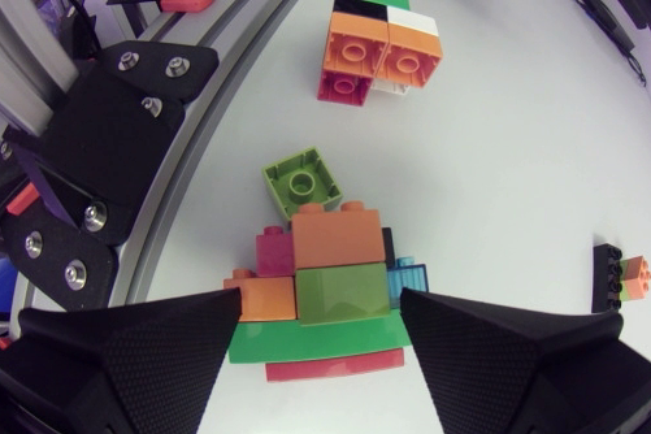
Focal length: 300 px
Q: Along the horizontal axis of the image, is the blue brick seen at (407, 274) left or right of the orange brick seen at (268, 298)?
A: right
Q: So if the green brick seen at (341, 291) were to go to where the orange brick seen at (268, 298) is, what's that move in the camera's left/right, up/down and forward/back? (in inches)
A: 1.2 inches to the left, 0.3 inches down, 0.7 inches forward
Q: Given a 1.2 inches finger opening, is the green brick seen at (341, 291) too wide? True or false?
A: false
